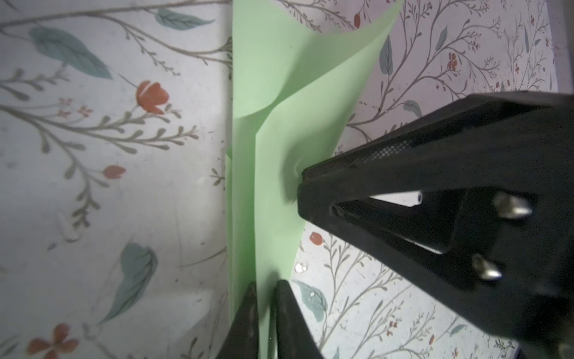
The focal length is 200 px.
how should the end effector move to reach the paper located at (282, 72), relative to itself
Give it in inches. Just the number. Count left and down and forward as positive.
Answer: (-0.3, -3.4, 2.1)
